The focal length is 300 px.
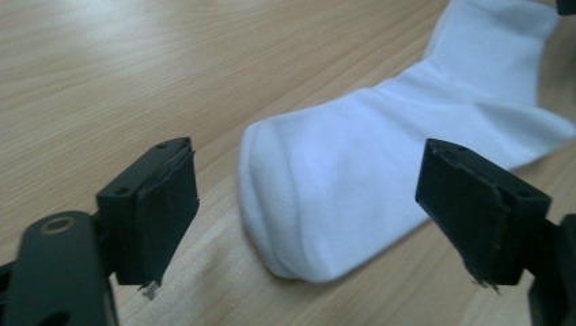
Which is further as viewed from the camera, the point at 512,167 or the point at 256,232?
the point at 512,167

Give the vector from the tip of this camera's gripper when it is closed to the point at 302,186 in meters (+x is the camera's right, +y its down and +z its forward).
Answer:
(-0.003, 0.009, 0.031)

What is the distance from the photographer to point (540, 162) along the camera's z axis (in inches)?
6.81

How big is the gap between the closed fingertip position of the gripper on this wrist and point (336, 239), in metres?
0.042

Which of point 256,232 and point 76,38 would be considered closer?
point 256,232

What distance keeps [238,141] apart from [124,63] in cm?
9.4

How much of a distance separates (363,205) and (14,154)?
17.7 cm

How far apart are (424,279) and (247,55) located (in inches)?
6.57

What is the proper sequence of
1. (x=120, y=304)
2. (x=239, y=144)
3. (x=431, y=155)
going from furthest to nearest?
(x=239, y=144), (x=120, y=304), (x=431, y=155)

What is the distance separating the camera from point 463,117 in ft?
0.586

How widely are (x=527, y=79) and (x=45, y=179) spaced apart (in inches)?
11.78

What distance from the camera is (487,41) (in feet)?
0.711

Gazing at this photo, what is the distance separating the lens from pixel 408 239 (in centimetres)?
14.4

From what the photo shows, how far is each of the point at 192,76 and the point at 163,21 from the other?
61mm

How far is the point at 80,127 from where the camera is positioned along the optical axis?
0.520ft

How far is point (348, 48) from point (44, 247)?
0.203 metres

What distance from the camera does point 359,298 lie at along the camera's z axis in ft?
0.422

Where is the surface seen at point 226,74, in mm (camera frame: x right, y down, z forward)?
(-39, -57, 187)

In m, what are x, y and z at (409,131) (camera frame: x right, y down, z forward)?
(0.071, -0.019, 0.172)

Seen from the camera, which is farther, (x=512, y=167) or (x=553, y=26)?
(x=553, y=26)

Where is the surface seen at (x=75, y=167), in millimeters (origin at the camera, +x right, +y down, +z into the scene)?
(-107, 2, 146)

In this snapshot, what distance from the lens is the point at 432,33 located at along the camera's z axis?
0.750 feet

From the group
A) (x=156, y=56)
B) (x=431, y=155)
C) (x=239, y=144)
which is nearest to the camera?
(x=431, y=155)

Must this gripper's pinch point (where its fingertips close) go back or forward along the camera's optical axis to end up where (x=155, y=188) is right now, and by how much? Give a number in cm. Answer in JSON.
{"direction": "back", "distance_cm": 3.6}

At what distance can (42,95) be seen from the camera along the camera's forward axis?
166 millimetres

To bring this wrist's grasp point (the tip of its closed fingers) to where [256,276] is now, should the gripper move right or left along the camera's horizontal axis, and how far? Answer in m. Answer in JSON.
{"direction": "left", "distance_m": 0.024}

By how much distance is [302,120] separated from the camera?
167 mm
